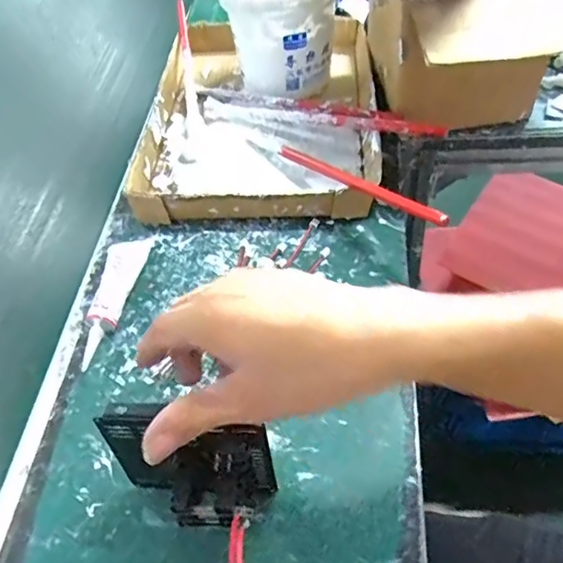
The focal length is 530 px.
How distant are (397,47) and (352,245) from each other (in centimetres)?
18.9

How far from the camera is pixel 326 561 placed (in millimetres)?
324

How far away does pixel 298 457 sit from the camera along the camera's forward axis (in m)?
0.360

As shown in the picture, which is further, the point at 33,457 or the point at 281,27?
the point at 281,27

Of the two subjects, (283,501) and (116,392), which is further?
(116,392)

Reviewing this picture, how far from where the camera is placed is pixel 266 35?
1.816 feet

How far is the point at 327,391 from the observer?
0.235m

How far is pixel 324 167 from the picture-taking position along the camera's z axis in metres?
0.486

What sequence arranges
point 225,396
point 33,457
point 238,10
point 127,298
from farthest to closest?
1. point 238,10
2. point 127,298
3. point 33,457
4. point 225,396

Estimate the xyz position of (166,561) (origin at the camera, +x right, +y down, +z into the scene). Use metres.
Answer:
(-0.073, 0.176, 0.332)

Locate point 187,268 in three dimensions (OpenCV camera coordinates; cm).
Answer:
(-8.4, -1.2, 47.4)

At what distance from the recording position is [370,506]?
33.7 centimetres

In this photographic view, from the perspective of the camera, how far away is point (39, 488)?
36.7 centimetres

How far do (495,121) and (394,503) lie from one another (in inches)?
15.28

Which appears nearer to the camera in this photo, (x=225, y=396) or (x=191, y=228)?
(x=225, y=396)

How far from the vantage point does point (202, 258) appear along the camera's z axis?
1.571ft

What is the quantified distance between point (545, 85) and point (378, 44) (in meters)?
0.190

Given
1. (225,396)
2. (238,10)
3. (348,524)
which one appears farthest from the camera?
(238,10)

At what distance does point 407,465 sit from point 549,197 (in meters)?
0.771

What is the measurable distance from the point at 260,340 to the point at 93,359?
0.783 ft

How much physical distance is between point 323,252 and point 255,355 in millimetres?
241

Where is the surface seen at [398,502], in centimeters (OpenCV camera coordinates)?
(7.5, 14.1, 33.8)

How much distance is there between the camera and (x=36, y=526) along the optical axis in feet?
1.158
